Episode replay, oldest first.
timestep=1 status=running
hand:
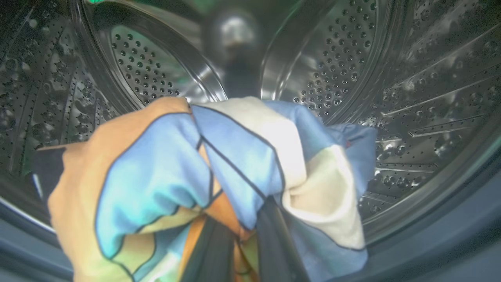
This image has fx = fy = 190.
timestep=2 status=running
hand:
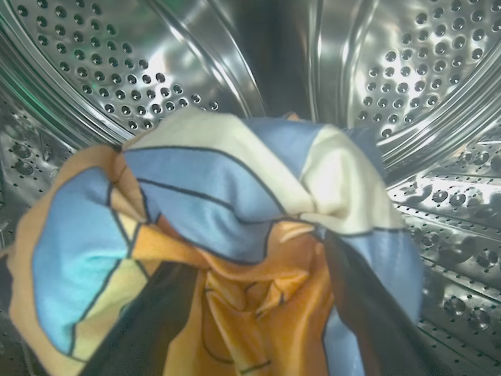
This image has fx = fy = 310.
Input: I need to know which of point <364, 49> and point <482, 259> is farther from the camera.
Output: point <364, 49>
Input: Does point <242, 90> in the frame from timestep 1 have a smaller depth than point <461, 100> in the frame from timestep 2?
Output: no
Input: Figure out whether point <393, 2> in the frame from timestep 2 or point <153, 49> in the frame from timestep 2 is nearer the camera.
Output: point <393, 2> in the frame from timestep 2
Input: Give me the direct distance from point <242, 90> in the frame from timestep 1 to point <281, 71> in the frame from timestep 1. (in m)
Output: 0.075
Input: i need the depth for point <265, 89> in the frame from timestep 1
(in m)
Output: 0.340
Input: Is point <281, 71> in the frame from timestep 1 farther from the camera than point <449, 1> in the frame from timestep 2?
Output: yes
